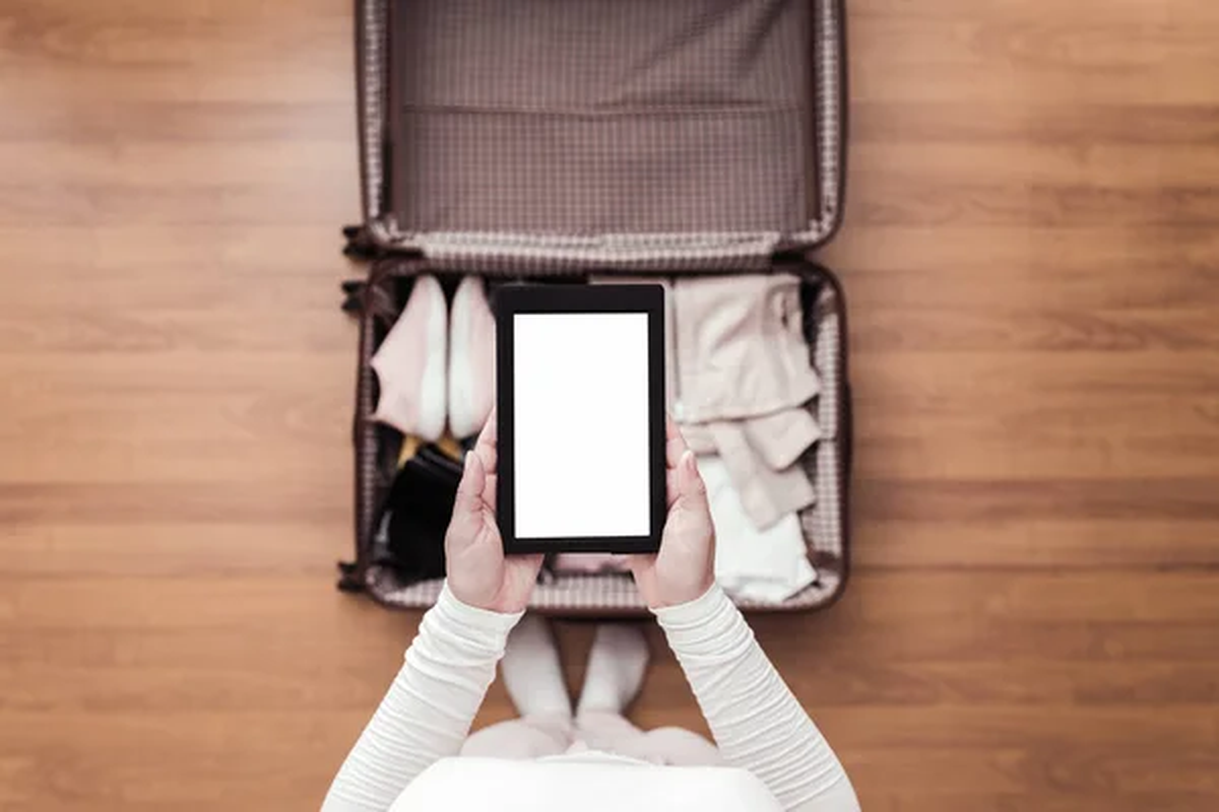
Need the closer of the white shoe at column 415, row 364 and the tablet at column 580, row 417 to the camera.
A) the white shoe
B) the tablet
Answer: B
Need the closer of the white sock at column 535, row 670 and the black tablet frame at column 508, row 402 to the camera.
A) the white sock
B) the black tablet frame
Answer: B
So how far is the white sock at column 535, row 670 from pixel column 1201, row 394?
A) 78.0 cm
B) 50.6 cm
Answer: A
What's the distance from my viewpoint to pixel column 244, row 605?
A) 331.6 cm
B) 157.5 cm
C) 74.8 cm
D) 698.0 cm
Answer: B
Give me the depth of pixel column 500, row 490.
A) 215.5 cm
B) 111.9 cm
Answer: B
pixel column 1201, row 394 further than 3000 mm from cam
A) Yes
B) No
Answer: B
